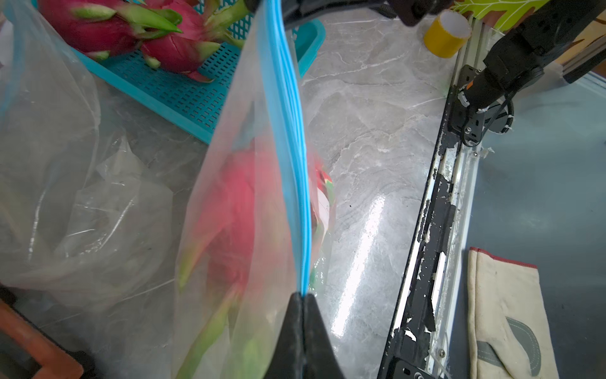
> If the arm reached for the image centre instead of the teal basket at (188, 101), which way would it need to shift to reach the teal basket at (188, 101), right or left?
left
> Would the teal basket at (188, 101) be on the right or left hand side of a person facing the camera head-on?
right
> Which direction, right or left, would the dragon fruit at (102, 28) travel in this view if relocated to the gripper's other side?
right
